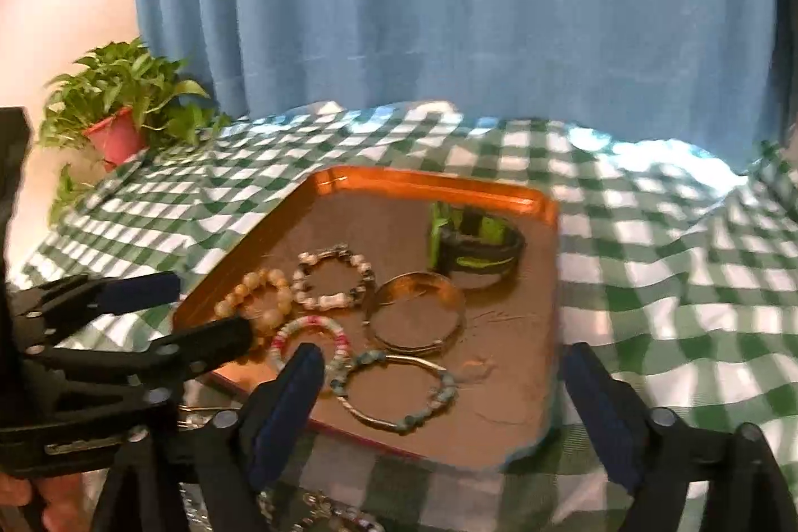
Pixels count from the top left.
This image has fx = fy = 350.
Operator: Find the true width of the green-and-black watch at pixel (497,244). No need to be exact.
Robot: 7 cm
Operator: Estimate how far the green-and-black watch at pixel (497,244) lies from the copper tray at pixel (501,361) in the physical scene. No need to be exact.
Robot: 9 cm
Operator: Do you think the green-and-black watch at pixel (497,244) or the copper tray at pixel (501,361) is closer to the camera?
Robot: the copper tray
